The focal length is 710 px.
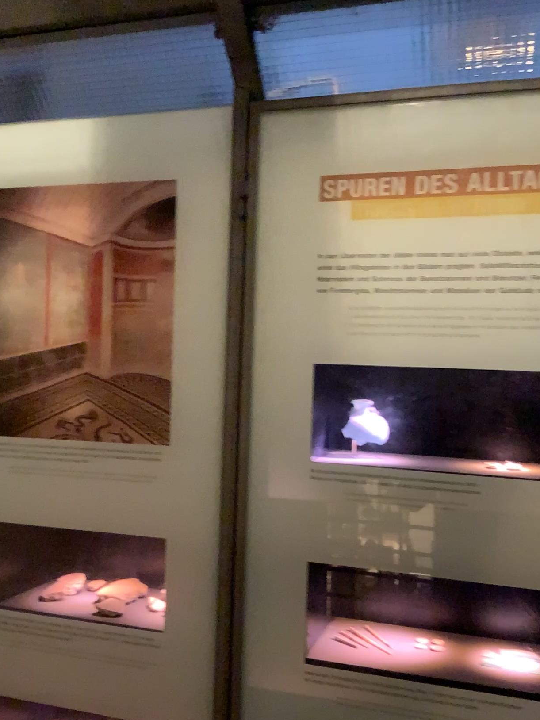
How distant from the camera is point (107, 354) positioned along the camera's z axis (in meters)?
1.21

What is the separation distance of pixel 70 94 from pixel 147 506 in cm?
71

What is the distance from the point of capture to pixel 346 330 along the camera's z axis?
3.51 ft

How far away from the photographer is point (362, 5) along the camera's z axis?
991 mm

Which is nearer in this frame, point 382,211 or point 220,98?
point 382,211

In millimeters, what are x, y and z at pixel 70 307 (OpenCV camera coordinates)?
(-344, -91, 1230)

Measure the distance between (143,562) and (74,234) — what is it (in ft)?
2.13

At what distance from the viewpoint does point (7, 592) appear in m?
1.35

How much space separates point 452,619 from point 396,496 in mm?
341

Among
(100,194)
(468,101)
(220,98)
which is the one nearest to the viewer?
(468,101)

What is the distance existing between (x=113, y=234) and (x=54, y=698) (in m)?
0.80

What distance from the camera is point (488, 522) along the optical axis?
1003 millimetres

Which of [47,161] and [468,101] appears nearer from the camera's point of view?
[468,101]

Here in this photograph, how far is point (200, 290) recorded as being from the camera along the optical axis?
1.15m

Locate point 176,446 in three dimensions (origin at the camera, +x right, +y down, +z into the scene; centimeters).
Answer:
(-15, 14, 116)

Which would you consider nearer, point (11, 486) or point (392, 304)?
point (392, 304)

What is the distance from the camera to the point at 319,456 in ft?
3.59

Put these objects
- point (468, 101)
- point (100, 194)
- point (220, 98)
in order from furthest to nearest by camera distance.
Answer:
point (100, 194) > point (220, 98) > point (468, 101)

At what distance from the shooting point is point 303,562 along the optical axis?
109cm

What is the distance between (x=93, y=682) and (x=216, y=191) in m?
0.84

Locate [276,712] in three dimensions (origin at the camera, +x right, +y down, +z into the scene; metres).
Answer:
(0.01, 0.54, 1.10)

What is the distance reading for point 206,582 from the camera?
3.77 feet

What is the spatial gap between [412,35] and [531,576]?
0.78 metres
